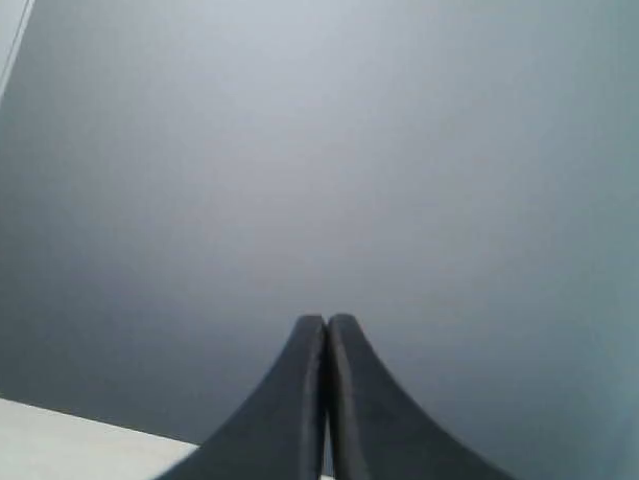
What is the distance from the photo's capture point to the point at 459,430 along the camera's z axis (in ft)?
3.524

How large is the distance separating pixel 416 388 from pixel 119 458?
0.606 metres

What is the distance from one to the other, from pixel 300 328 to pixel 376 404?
31 mm

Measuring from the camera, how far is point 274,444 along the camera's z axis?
69mm

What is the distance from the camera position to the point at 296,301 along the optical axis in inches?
38.30

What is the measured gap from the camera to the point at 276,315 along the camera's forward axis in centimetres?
96.8

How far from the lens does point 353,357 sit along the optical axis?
3.77 inches

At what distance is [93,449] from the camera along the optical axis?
2.012 ft

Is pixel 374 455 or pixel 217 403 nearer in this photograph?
pixel 374 455

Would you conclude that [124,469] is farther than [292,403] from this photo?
Yes

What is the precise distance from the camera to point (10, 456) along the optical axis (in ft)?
1.808

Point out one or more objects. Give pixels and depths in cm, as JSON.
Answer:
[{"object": "table", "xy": [61, 450], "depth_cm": 59.1}]

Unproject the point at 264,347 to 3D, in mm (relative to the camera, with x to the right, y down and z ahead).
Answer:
(-102, 200, 971)

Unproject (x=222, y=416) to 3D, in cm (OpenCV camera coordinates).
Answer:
(-17.9, 32.6, 97.3)

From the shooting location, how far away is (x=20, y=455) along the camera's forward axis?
55.8cm

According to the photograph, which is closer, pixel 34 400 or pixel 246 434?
pixel 246 434

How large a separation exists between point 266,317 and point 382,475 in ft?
3.009
